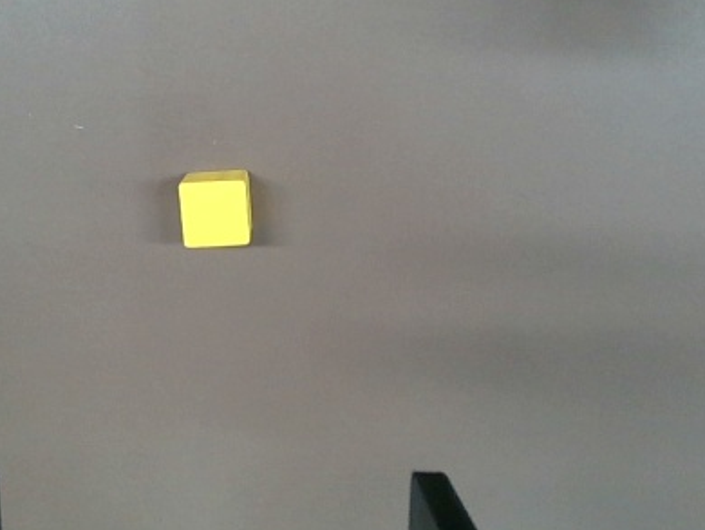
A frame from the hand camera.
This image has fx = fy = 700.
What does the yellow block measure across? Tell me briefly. The real width of the yellow block is roughly 5.1 centimetres.
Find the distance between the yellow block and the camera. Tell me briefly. The camera sees the yellow block at a depth of 51.5 centimetres.
